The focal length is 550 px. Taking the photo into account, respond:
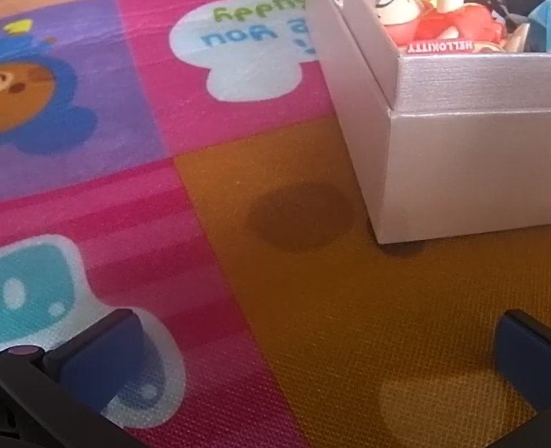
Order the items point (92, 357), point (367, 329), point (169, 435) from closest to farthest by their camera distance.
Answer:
1. point (92, 357)
2. point (169, 435)
3. point (367, 329)

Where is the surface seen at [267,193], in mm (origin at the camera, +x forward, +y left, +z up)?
(205, 3, 11)

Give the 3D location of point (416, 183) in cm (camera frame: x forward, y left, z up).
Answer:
(16.3, -4.3, 1.2)

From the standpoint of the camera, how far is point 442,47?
8.00 inches

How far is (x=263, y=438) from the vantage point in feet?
0.436

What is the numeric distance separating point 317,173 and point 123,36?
17.8cm

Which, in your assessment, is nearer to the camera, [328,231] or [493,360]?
[493,360]

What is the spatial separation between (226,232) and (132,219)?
0.118 feet

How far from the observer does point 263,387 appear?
0.473 feet

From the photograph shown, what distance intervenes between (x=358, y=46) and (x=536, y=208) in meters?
0.083

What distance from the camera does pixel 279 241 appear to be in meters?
0.185

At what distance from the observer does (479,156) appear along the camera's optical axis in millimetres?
158

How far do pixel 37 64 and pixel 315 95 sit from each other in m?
0.166

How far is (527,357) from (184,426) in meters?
0.087

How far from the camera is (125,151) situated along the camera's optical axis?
0.755 ft

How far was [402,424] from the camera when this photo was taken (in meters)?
0.133

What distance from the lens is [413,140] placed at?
0.152 m

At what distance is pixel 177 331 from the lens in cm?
15.9

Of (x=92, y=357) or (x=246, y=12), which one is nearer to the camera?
(x=92, y=357)

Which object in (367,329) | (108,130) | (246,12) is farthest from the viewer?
(246,12)

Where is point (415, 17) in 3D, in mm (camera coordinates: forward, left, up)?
(224, -61, 91)

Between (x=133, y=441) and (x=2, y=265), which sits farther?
(x=2, y=265)

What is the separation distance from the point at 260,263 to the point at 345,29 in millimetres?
94
